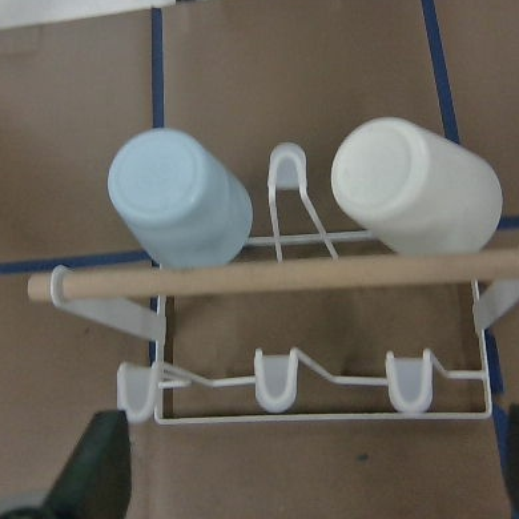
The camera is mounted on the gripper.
Q1. How does the arm need to move the fingertips, in the gripper frame, to reach the light blue IKEA cup?
A. right 2.3 inches, up 1.6 inches, forward 6.5 inches B. right 2.3 inches, down 1.6 inches, forward 6.5 inches C. left 2.3 inches, up 1.6 inches, forward 6.5 inches D. left 2.3 inches, down 1.6 inches, forward 6.5 inches
A1. C

